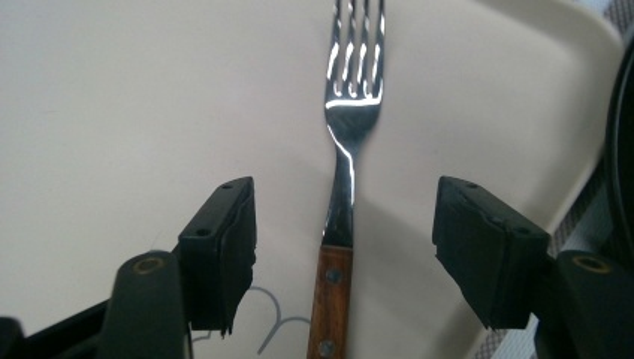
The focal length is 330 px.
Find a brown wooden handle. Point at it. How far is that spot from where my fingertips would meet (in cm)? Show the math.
Where the fingertips would meet: pixel (342, 198), depth ≈ 11.2 cm
Brown wooden handle: pixel (331, 302), depth ≈ 11.1 cm
Forward = object depth - fingertip depth = 11.1 - 11.2 = -0.1 cm
Right of the fingertips ≈ -0.4 cm
Down from the fingertips ≈ 3.6 cm
Distance = sqrt(forward^2 + right^2 + down^2) = sqrt((-0.1)^2 + (-0.4)^2 + 3.6^2) = 3.6 cm
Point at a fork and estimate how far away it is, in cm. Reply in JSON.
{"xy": [355, 86], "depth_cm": 14.3}
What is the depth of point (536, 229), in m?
0.068
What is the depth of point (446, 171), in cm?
13.4
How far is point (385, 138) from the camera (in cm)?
13.9
